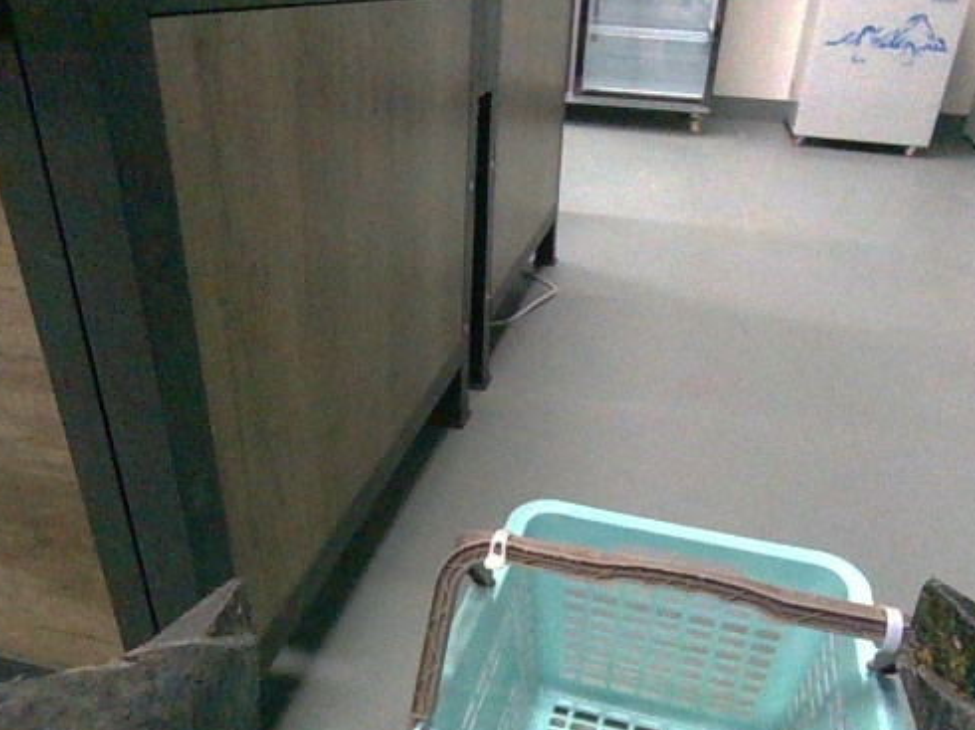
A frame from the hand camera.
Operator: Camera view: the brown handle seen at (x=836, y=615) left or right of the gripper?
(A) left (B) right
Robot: (B)
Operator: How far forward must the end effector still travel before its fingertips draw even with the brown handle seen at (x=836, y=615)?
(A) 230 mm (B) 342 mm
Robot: (A)
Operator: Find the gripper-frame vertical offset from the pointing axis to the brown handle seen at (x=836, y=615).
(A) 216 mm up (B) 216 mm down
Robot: (B)
